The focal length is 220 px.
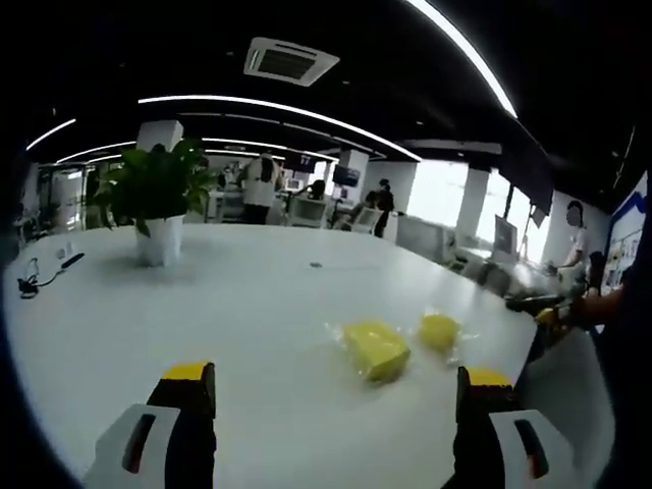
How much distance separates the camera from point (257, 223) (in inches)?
103.35

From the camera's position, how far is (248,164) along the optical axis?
2.328 metres

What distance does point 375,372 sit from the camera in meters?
0.255

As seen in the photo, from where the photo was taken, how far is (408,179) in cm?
551.1

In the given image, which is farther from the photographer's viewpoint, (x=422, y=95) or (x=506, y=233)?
(x=422, y=95)

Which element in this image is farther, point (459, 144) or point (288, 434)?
point (459, 144)

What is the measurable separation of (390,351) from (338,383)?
3.22 inches

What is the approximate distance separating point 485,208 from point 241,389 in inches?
207.23

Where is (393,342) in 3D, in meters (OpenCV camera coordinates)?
(0.082, 0.110, 0.291)

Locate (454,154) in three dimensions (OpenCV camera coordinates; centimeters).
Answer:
(278.1, -265.2, 402.0)

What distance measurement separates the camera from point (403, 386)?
261 millimetres

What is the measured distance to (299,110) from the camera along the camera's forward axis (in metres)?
3.295

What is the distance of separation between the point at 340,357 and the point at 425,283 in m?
0.504

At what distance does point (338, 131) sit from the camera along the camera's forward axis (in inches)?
184.62

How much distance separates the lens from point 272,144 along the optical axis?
5599 millimetres

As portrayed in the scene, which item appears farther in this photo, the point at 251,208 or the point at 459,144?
the point at 459,144

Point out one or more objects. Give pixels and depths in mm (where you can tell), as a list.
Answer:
- white worktop [204, 305]: 341 mm
- smaller block [439, 331]: 351 mm
- potted plant [154, 198]
- larger block [376, 349]: 273 mm

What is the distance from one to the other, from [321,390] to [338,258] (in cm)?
57.4
